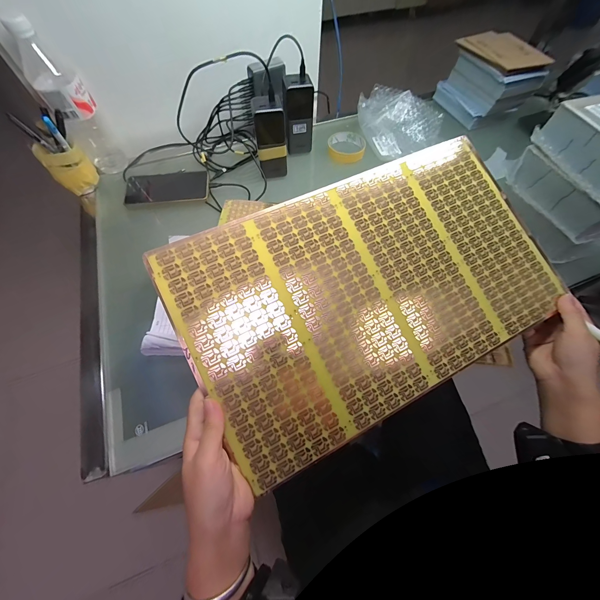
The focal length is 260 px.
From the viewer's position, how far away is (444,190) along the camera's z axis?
1.171 ft

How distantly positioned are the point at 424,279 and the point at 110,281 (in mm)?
498

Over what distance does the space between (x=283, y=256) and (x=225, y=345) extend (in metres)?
0.12

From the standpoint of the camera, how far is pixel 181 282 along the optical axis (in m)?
0.28

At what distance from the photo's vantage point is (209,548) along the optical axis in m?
0.21

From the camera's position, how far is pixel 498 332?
1.077ft

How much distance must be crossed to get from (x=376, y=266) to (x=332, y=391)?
0.520 feet

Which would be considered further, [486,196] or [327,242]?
[486,196]

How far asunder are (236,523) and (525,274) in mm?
446

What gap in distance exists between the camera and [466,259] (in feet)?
1.12

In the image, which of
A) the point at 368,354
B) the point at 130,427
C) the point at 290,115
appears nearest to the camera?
the point at 368,354

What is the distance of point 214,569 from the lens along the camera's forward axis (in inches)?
8.51

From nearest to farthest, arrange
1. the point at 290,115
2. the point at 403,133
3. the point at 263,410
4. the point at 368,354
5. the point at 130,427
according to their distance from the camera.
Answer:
1. the point at 263,410
2. the point at 368,354
3. the point at 130,427
4. the point at 290,115
5. the point at 403,133

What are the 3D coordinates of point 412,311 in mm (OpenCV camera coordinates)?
(139, 14, 318)

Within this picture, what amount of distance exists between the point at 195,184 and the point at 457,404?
800mm

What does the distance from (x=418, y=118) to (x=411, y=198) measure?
356 mm

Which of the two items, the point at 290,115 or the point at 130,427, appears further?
the point at 290,115

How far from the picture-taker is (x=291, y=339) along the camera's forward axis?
0.945 feet

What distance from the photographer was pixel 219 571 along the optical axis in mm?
218

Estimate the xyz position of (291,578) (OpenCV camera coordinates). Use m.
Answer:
(-0.008, 0.250, 0.231)

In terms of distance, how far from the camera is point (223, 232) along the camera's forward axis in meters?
0.30

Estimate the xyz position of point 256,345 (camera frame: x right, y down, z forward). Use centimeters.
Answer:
(-4.8, 5.0, 28.0)
